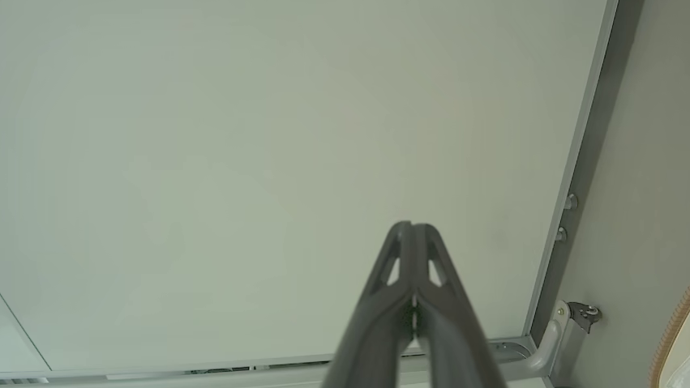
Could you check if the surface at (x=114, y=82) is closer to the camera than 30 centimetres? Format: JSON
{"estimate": false}
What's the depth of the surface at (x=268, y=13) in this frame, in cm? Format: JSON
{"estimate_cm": 67.3}
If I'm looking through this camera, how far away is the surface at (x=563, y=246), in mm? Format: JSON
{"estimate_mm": 962}
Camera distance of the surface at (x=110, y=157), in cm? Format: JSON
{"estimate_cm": 77.6}
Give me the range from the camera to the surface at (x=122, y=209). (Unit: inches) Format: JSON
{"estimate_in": 32.5}
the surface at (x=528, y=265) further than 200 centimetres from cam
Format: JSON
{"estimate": false}
